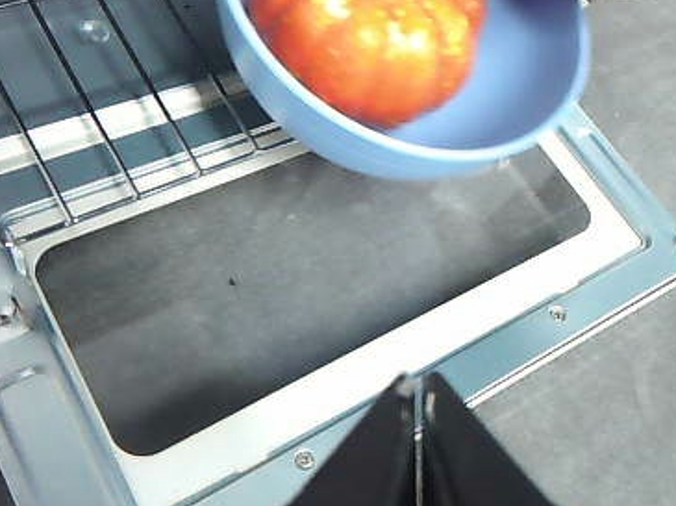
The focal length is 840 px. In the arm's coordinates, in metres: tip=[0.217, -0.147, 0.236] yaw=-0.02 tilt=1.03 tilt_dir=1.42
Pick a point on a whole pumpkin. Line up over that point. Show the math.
Whole pumpkin: at (365, 4)
Where the gripper would land: below the picture
Error right in the picture ~ -0.004 m
Error up in the picture ~ 0.179 m
Picture right, in the arm's axes = (cos(yaw), sin(yaw)) = (cos(-0.02), sin(-0.02)) = (1.000, -0.020)
Picture up, in the arm's axes = (-sin(yaw), cos(yaw)) = (0.020, 1.000)
Move = error right * picture right + error up * picture up = -0.004 * (1.000, -0.020) + 0.179 * (0.020, 1.000) = (0.000, 0.179) m
Goal = tip + move = (0.217, -0.147) + (0.000, 0.179) = (0.217, 0.032) m
Length of the move = sqrt(0.000**2 + 0.179**2) = 0.179 m
Lined up to begin with (within 0.02 m)? 0.179 >= 0.02, so no
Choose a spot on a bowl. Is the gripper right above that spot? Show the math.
Bowl: at (526, 95)
Where the gripper would land: below the picture
Error right in the picture ~ 0.067 m
Error up in the picture ~ 0.180 m
Picture right, in the arm's axes = (cos(yaw), sin(yaw)) = (cos(-0.02), sin(-0.02)) = (1.000, -0.020)
Picture up, in the arm's axes = (-sin(yaw), cos(yaw)) = (0.020, 1.000)
Move = error right * picture right + error up * picture up = 0.067 * (1.000, -0.020) + 0.180 * (0.020, 1.000) = (0.071, 0.179) m
Goal = tip + move = (0.217, -0.147) + (0.071, 0.179) = (0.288, 0.032) m
Length of the move = sqrt(0.071**2 + 0.179**2) = 0.193 m
Lined up (within 0.02 m)? 0.193 >= 0.02, so no
